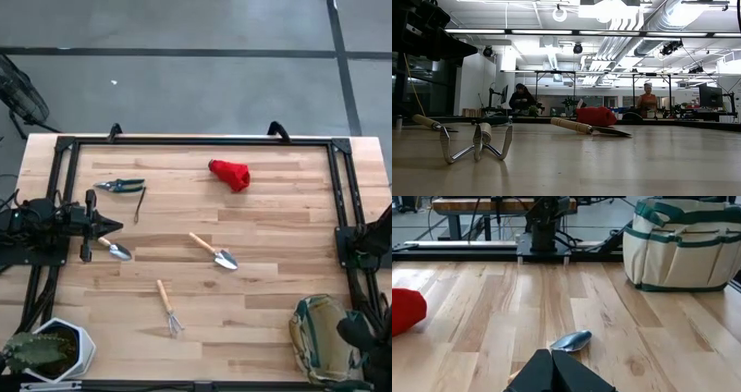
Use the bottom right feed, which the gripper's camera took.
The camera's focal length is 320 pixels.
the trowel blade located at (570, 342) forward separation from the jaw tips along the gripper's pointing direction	280 millimetres
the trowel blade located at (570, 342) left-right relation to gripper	Right
